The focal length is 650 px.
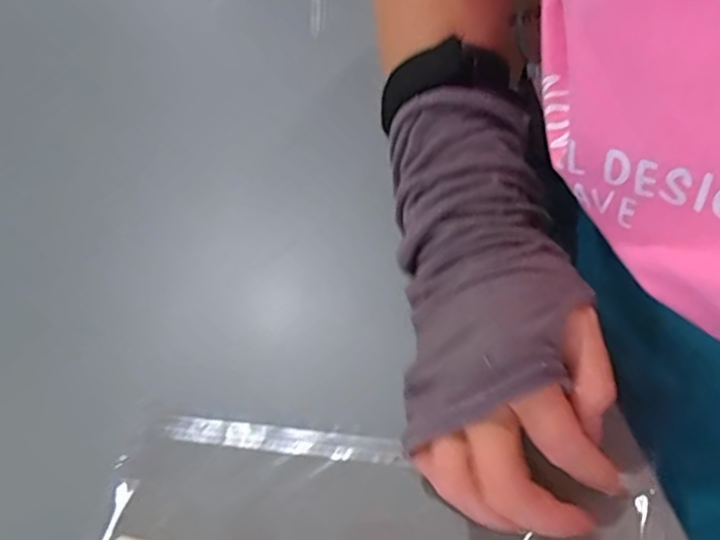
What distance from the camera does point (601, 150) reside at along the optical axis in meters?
0.26

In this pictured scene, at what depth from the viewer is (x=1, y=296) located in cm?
70.8

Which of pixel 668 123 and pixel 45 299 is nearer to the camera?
pixel 668 123

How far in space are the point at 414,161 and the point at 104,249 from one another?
53.2cm

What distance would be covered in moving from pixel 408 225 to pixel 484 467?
0.13 m

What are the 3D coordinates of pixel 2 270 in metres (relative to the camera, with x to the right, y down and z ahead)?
(-0.348, 0.002, 0.698)

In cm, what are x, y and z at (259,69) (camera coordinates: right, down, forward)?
(-10.6, -22.1, 74.6)

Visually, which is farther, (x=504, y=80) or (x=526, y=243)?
(x=504, y=80)

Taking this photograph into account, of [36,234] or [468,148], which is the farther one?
[36,234]

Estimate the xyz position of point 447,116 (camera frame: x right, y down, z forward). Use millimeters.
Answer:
(46, -77, 327)

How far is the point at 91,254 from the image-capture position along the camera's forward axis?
2.501ft

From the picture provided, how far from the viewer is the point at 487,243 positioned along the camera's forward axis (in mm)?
305

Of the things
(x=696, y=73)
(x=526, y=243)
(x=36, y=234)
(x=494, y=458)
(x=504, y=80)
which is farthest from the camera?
(x=36, y=234)

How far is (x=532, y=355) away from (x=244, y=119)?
591 millimetres

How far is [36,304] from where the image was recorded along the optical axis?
2.431 feet

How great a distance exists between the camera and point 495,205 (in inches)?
12.23

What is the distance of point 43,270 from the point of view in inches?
28.83

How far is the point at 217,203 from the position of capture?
83.0cm

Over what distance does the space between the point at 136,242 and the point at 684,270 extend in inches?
26.02

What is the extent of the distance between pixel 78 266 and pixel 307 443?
513 millimetres

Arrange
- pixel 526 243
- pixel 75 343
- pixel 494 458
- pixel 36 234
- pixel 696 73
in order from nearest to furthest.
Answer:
pixel 696 73
pixel 494 458
pixel 526 243
pixel 36 234
pixel 75 343

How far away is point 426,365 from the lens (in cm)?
30.0

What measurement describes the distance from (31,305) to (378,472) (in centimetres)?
47.4
